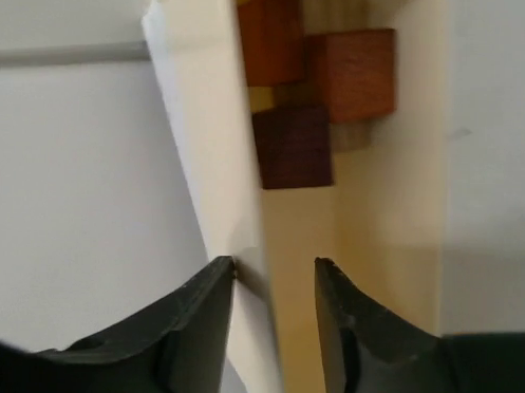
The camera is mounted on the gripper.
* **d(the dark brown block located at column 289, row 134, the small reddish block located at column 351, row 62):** 0.033m
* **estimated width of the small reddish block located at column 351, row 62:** 0.031m
